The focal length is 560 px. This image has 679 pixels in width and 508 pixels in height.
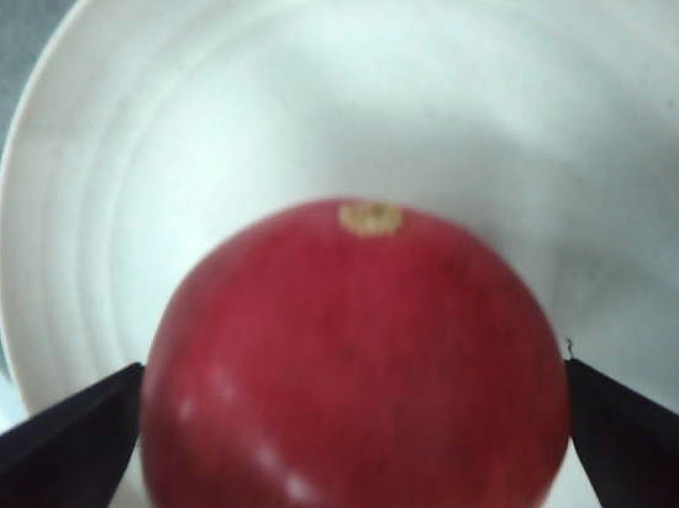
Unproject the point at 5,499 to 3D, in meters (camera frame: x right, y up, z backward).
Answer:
(-0.044, -0.032, -0.075)

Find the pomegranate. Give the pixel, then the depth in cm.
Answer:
[357, 372], 7.7 cm

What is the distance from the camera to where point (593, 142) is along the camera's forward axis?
0.376ft

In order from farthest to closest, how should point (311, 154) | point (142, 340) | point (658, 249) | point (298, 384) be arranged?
point (142, 340), point (311, 154), point (658, 249), point (298, 384)

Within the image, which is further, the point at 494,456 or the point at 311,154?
the point at 311,154

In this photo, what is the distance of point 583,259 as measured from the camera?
12.1 cm

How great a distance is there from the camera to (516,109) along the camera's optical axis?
0.118 m

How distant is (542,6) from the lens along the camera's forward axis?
11.1 centimetres

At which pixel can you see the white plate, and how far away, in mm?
(198, 100), 142 mm

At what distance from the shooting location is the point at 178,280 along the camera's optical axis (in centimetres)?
15.3

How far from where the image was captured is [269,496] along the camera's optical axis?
0.246ft

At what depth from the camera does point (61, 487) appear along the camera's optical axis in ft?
0.280

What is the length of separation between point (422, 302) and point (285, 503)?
1.31 inches

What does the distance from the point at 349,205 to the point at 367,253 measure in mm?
14

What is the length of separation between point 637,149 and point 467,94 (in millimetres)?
37

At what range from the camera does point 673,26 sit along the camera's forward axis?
0.342 ft

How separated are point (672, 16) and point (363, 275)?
7.9 centimetres

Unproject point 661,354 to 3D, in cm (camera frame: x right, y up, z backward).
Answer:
(7.0, -2.2, -12.1)

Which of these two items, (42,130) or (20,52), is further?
(20,52)
